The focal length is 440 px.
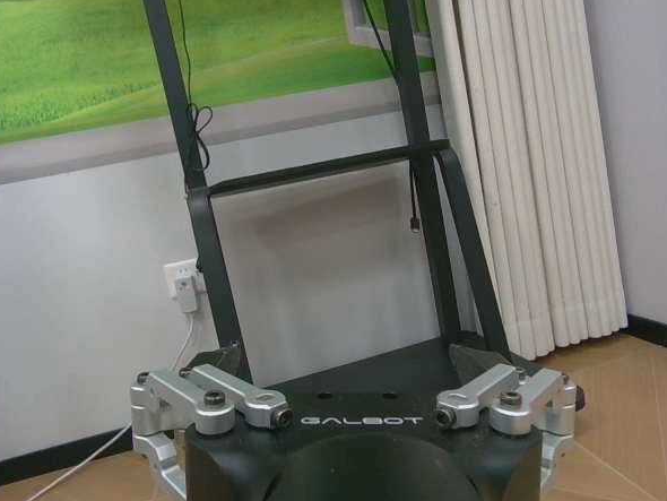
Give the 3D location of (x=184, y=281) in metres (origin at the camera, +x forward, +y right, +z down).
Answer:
(1.055, -0.357, 0.074)

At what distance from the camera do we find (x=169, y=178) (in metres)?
1.045

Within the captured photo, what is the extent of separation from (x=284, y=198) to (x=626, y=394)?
34.78 inches

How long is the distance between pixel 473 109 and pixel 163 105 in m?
0.723

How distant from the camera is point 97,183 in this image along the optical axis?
1.013m

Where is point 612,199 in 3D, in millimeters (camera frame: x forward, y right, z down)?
(1158, 725, -132)

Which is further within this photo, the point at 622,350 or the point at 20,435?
the point at 622,350

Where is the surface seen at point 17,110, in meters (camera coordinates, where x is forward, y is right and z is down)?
(0.961, -0.700, -0.311)

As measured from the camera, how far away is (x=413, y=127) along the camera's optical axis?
1.039m

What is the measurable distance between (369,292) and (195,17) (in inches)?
31.22

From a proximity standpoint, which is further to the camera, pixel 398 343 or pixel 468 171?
pixel 398 343

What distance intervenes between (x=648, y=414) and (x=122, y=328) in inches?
45.44

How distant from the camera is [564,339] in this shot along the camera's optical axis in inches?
44.86

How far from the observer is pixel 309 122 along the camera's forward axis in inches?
43.35

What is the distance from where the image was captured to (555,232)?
1.109 m

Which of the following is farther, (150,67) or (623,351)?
(623,351)

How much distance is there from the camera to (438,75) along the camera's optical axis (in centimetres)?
109.8

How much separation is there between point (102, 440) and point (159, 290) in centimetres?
39.9

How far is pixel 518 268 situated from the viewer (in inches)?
43.13

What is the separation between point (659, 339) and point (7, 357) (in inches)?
62.49

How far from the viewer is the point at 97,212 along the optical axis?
40.14 inches
